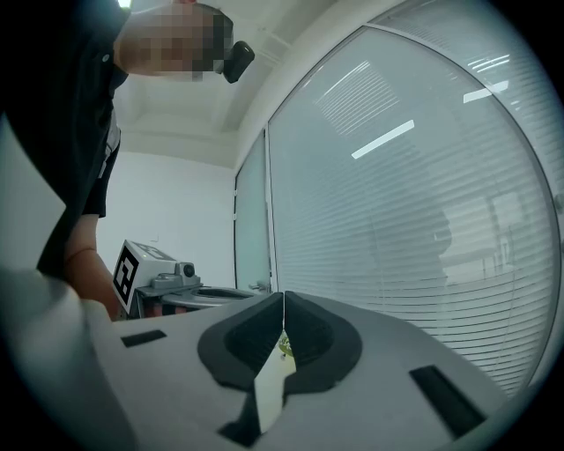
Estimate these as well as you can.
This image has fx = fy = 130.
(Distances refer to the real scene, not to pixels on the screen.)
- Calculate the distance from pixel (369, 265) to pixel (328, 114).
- ~0.685m
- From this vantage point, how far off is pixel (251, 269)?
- ~1.062m
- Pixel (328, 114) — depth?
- ~0.519m
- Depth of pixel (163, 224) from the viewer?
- ~1.177m
